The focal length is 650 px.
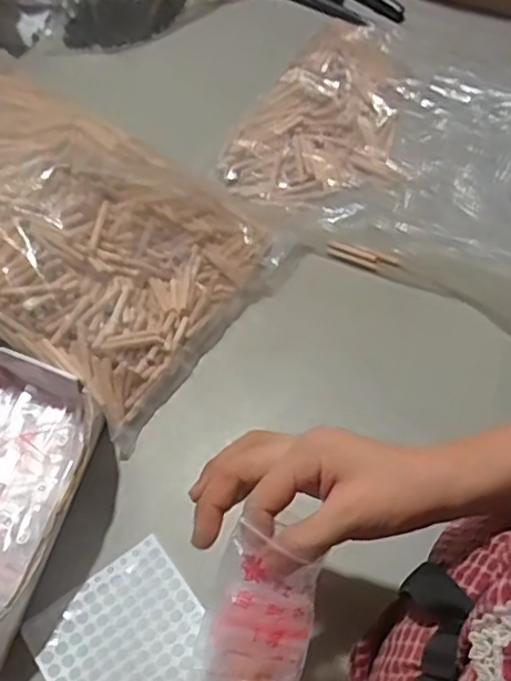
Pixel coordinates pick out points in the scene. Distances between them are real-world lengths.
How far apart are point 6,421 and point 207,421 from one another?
0.554 ft

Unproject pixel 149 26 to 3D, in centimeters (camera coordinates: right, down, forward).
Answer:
(-12.0, -34.4, 86.1)

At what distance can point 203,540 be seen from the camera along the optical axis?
0.373 metres

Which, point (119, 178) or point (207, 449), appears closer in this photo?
point (207, 449)

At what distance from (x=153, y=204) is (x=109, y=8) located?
333mm

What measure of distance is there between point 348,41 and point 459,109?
16.3cm

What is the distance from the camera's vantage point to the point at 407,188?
2.190 ft

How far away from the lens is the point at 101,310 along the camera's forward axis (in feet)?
1.896

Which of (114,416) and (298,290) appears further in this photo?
(298,290)

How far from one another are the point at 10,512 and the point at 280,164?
0.428 metres

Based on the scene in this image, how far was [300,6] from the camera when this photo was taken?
0.868 meters

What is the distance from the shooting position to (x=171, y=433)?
569 millimetres

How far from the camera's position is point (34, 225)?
579mm

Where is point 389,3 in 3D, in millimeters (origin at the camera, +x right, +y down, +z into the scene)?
(159, -373, 863)

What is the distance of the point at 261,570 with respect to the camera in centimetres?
34.3

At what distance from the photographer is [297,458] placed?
35.9 cm

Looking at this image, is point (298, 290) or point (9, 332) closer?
point (9, 332)

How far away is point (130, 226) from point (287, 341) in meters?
0.171

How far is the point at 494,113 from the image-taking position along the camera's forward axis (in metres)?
0.681

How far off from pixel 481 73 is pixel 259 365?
36.0 cm

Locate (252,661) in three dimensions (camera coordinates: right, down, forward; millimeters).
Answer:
(-2, 187, 347)
